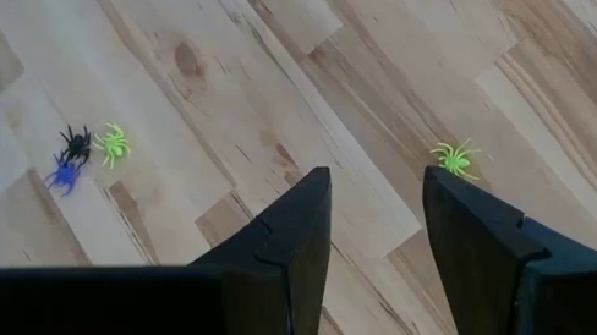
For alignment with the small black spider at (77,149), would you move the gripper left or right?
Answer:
From what I can see, left.
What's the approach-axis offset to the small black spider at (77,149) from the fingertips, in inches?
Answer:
Close to 7.4 in.
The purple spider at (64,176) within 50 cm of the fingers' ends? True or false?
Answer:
True
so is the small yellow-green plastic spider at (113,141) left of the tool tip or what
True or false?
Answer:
True
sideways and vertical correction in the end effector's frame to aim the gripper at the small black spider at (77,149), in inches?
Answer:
The alignment correction needed for the small black spider at (77,149) in the gripper's own frame is 8.8 in left and 3.2 in down.
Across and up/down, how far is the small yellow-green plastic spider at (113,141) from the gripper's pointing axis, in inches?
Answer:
Move the gripper 7.5 in left and 2.8 in down.
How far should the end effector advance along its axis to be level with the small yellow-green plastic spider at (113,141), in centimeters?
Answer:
Approx. 18.7 cm.
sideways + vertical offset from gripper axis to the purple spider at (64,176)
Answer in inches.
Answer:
To center the purple spider at (64,176) on the tool axis, the gripper moves 9.2 in left and 4.0 in down.
